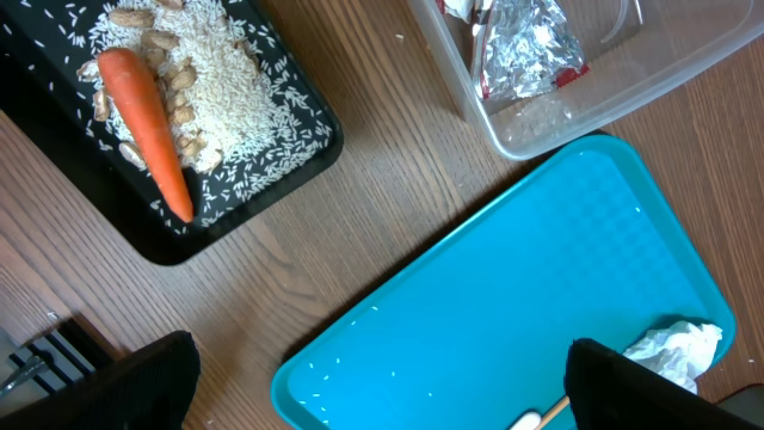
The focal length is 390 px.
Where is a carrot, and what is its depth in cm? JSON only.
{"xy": [125, 73], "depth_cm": 25.9}
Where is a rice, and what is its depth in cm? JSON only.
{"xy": [240, 120], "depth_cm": 30.5}
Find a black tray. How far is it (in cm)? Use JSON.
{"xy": [123, 192], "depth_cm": 31.2}
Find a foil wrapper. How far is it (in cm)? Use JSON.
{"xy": [529, 53], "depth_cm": 28.3}
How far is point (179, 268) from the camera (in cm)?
34.9
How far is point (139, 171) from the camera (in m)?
0.31
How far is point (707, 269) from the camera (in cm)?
39.0
